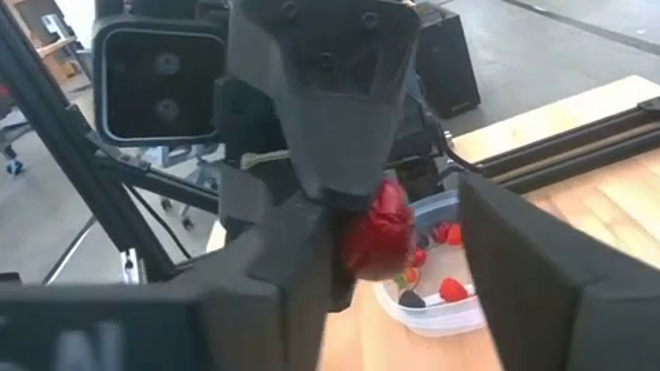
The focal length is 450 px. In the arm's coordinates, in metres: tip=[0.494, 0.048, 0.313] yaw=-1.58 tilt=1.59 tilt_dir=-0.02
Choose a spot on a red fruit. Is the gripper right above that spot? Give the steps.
Red fruit: at (451, 290)
Going straight down, the gripper lands: below the image
Offset right in the image ≈ -0.018 m
Offset up in the image ≈ 0.280 m
Image right, in the arm's axes = (cos(yaw), sin(yaw)) = (cos(-1.58), sin(-1.58)) = (-0.009, -1.000)
Image up, in the arm's axes = (-sin(yaw), cos(yaw)) = (1.000, -0.009)
Move = offset right × image right + offset up × image up = -0.018 × (-0.009, -1.000) + 0.280 × (1.000, -0.009) = (0.280, 0.015) m
Target = tip + move = (0.494, 0.048) + (0.280, 0.015) = (0.774, 0.063) m
Length of the move = √(0.280² + 0.015²) = 0.280 m
Lined up (within 0.02 m)? 0.280 ≥ 0.02, so no
